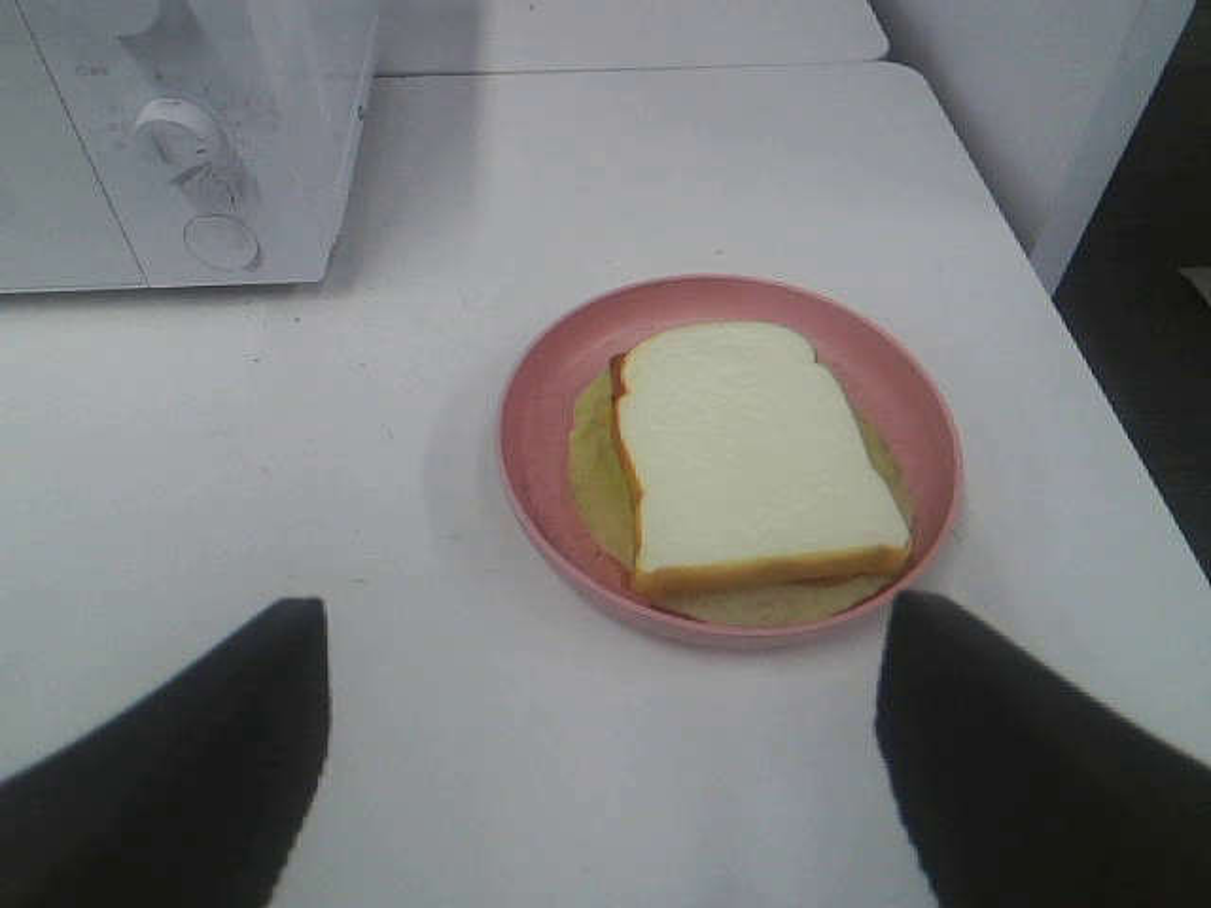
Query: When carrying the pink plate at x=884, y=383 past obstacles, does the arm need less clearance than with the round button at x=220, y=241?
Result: No.
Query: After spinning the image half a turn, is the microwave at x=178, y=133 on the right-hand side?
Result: Yes.
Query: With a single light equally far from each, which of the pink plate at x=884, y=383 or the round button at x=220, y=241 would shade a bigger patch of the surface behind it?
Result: The pink plate.
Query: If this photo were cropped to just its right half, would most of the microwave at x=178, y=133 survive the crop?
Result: No.
